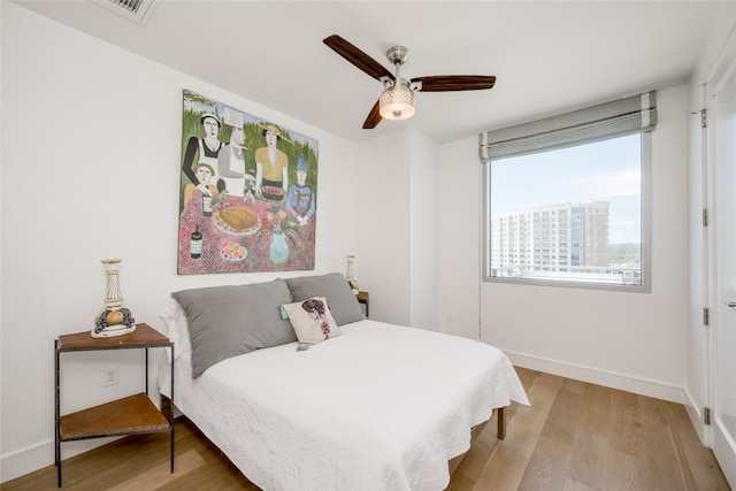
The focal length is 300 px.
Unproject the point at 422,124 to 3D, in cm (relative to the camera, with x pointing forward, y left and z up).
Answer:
(323, -58, 128)

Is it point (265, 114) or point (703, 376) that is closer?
point (703, 376)

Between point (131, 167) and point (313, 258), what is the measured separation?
168 cm

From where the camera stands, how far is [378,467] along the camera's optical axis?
3.29ft

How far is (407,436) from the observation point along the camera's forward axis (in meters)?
1.10

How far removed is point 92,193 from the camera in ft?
6.19

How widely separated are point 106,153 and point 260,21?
128 centimetres

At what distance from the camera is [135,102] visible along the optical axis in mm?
2053

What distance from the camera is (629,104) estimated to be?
103 inches

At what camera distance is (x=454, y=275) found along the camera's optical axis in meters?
3.71

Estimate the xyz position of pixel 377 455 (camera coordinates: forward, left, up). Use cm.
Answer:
(103, -3, -71)

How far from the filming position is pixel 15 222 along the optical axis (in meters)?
1.64

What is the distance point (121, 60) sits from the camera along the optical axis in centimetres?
199

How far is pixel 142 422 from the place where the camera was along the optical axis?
1.66 meters

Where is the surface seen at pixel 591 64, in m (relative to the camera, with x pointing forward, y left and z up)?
(2.19, -1.61, 1.30)

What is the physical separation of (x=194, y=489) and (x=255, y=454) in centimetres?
51

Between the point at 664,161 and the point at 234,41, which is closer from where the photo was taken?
the point at 234,41

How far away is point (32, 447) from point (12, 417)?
21 cm

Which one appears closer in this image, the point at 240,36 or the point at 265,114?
the point at 240,36

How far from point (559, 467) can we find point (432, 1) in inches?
106

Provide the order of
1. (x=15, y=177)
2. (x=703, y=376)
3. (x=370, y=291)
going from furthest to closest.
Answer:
(x=370, y=291), (x=703, y=376), (x=15, y=177)

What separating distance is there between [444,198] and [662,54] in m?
2.15

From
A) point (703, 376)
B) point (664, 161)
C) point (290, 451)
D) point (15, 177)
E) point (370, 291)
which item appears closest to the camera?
point (290, 451)
